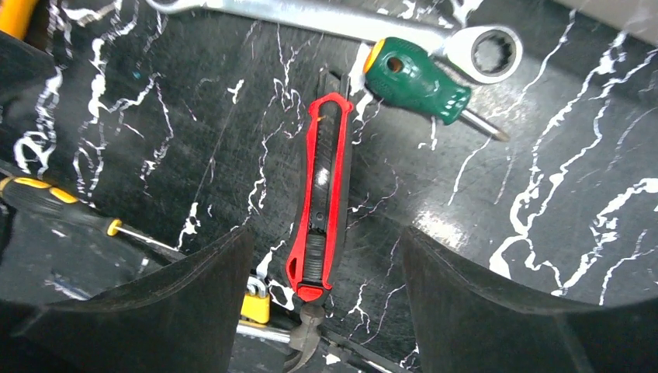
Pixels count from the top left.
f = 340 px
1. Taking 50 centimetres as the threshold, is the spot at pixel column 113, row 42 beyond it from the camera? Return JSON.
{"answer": false}
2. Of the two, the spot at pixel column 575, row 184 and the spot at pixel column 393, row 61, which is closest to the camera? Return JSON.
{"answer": "spot at pixel column 393, row 61"}
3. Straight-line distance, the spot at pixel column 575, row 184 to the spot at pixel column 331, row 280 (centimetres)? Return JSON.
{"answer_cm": 17.0}
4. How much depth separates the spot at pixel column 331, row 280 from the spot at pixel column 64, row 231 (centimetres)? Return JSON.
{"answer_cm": 4.0}
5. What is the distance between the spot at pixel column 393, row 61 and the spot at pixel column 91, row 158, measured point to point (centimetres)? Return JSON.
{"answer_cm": 22.8}
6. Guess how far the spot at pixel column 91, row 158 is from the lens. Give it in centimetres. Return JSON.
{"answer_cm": 24.9}
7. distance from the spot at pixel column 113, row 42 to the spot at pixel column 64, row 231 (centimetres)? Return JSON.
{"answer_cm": 15.9}
